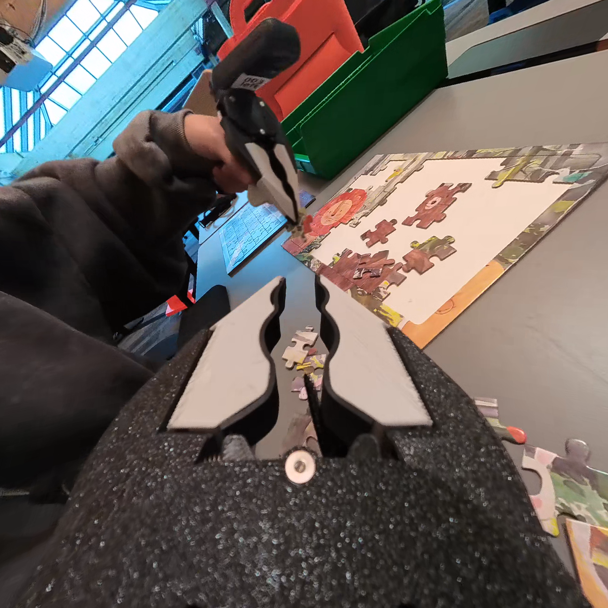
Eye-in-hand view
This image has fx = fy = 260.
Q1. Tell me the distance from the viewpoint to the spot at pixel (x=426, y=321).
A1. About 19.1 centimetres

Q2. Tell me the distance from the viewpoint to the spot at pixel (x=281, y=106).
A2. About 63.5 centimetres

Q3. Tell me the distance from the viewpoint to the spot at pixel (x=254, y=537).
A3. About 4.3 centimetres

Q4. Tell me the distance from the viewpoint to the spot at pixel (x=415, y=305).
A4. About 20.6 centimetres

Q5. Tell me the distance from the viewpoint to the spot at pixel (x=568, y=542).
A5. About 10.0 centimetres

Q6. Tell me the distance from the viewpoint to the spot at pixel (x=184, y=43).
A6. About 477.9 centimetres

